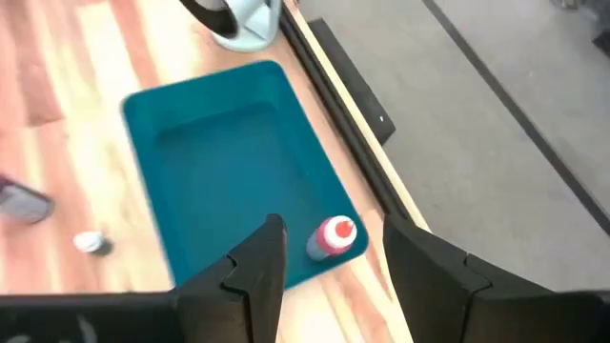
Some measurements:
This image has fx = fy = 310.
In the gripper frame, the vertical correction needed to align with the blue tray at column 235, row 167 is 0.077 m down.
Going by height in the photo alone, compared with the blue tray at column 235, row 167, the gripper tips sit lower.
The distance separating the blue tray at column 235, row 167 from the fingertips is 0.307 m.
